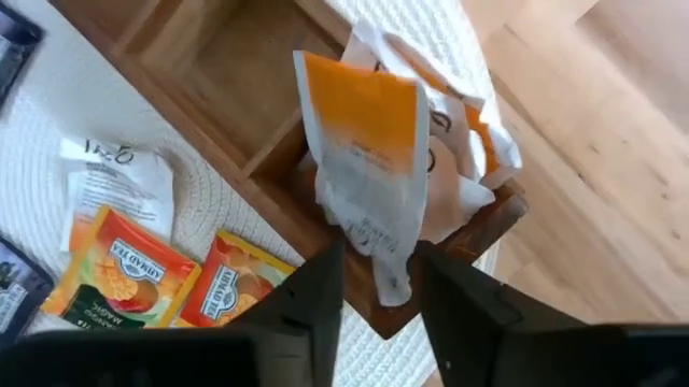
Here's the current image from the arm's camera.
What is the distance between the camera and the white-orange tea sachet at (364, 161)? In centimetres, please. 10.0 cm
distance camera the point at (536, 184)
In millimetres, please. 171 mm
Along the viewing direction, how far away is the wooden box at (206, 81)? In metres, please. 0.184 m
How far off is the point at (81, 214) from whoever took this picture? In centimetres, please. 19.9 cm
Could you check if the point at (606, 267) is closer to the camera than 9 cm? no
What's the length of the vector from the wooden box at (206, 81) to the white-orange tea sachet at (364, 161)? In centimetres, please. 12.6 cm
